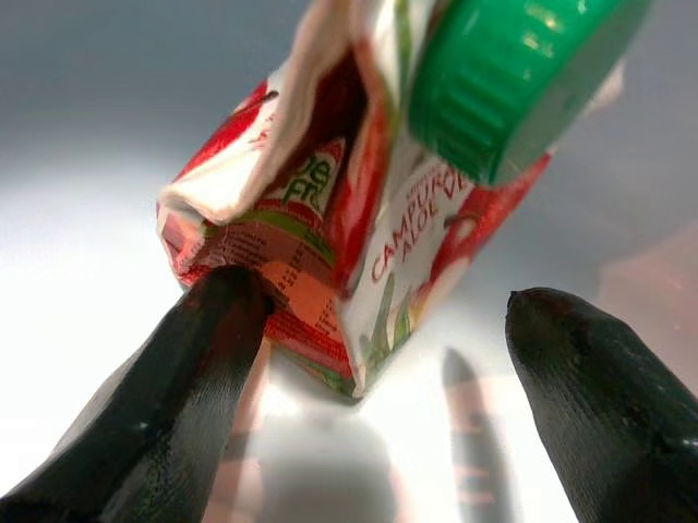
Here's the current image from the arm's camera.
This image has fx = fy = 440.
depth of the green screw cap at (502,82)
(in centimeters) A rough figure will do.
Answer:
5
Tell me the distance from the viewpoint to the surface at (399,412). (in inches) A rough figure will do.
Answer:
5
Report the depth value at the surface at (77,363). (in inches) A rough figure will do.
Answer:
4
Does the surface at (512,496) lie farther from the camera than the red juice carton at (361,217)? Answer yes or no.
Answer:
yes
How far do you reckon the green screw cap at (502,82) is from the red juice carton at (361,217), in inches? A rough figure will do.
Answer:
1
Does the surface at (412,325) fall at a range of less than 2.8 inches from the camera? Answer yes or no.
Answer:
no
